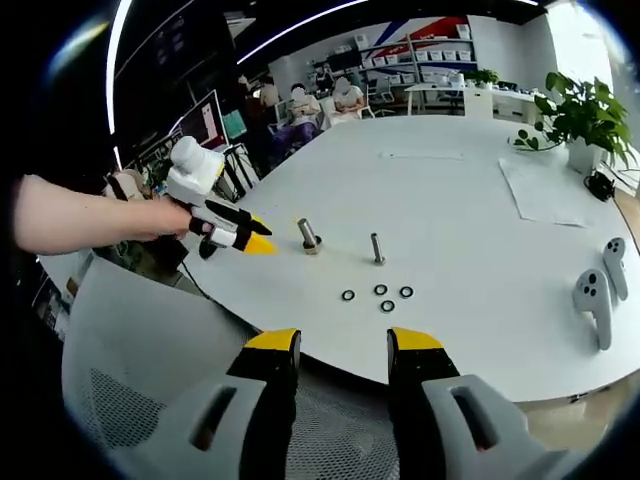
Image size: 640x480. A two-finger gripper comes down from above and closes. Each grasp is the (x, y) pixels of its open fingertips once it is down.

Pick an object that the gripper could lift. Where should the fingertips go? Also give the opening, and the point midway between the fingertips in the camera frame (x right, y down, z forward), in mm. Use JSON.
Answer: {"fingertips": [[298, 238], [317, 229]], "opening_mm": 37, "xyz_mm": [-50, -7, 375]}

